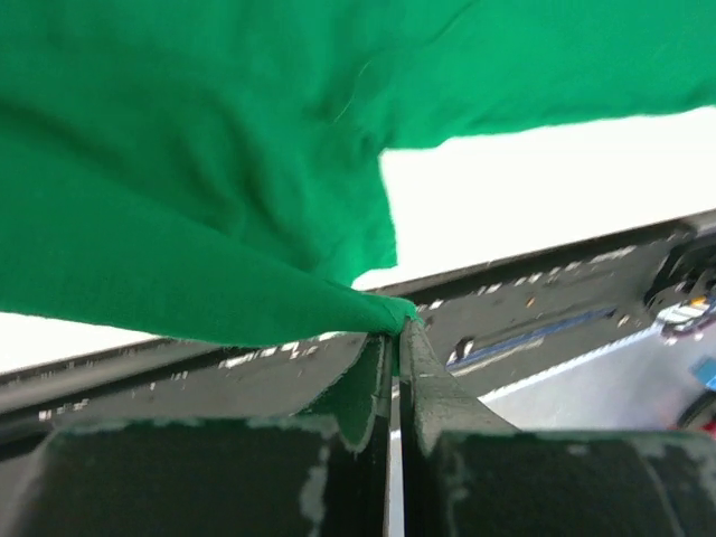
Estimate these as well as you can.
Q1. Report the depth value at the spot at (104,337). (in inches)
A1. Approximately 8.0 inches.

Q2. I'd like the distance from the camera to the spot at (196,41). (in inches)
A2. Approximately 6.0 inches.

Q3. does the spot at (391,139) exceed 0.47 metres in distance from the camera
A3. No.

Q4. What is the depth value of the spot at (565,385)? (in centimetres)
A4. About 43.2 centimetres.

